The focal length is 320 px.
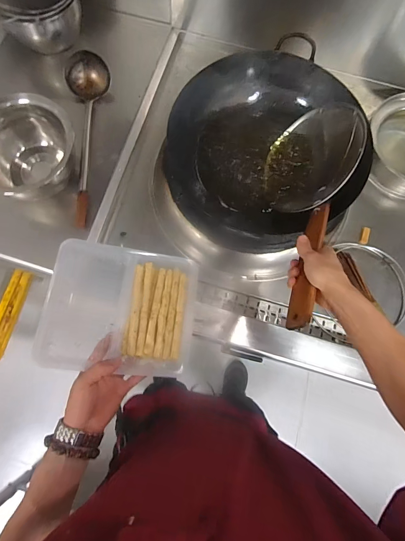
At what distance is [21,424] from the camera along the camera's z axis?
1.734 metres

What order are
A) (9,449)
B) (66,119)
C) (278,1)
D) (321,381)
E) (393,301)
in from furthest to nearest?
(9,449) > (321,381) > (278,1) > (393,301) > (66,119)

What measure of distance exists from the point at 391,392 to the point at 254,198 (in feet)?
1.652

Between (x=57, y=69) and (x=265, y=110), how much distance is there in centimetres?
69.5

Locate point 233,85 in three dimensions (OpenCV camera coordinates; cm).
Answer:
(7.6, -45.8, 77.0)

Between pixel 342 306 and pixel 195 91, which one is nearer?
pixel 342 306

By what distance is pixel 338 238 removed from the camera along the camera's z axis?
90.4 centimetres

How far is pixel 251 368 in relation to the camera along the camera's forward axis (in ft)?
5.473

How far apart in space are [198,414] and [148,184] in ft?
2.111

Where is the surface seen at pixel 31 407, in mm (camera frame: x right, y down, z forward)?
(-940, 745, 1764)

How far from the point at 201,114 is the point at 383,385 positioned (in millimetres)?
648

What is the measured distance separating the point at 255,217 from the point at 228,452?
0.516 m

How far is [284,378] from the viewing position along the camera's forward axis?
5.257 ft

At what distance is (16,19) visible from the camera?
30.80 inches

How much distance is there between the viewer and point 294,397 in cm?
156.2

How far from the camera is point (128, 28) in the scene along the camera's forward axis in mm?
992

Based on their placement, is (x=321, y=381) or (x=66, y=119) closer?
(x=66, y=119)

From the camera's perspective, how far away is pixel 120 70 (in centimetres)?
104.1

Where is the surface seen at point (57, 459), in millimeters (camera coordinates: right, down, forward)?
(-201, 258, 448)

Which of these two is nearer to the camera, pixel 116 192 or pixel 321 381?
pixel 116 192

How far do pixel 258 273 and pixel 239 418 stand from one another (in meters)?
0.409

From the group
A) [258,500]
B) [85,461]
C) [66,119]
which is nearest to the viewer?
[258,500]

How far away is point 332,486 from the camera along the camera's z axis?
37.2 cm
